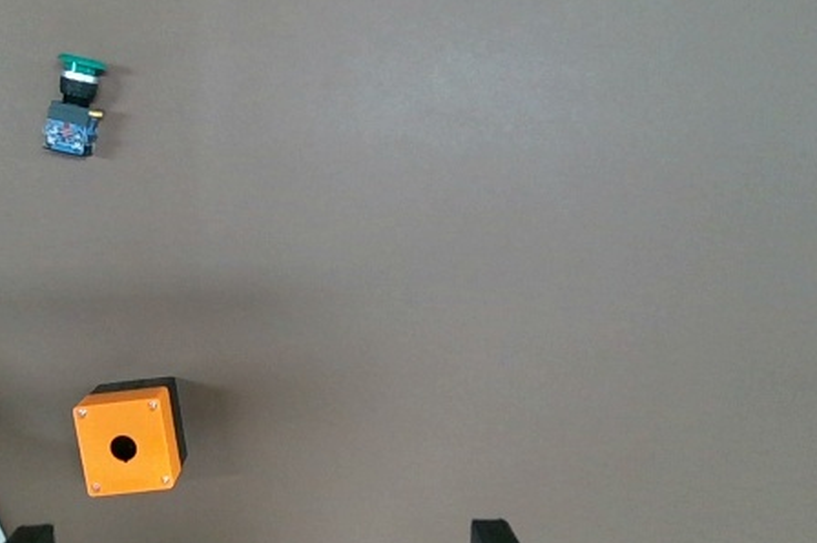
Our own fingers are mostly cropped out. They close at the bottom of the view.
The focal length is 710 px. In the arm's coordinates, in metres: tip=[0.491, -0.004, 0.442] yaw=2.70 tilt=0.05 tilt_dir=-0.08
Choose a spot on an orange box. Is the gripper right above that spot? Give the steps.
Orange box: at (130, 430)
Spot straight below the gripper: (317, 277)
Error right in the picture ~ -0.149 m
Error up in the picture ~ -0.115 m
Picture right, in the arm's axes = (cos(yaw), sin(yaw)) = (cos(2.70), sin(2.70)) = (-0.904, 0.427)
Picture up, in the arm's axes = (-sin(yaw), cos(yaw)) = (-0.427, -0.904)
Move = error right * picture right + error up * picture up = -0.149 * (-0.904, 0.427) + (-0.115) * (-0.427, -0.904) = (0.184, 0.040) m
Target = tip + move = (0.491, -0.004) + (0.184, 0.040) = (0.675, 0.036) m
Length of the move = sqrt(0.184**2 + 0.040**2) = 0.188 m
Lined up (within 0.02 m)? 0.188 >= 0.02, so no
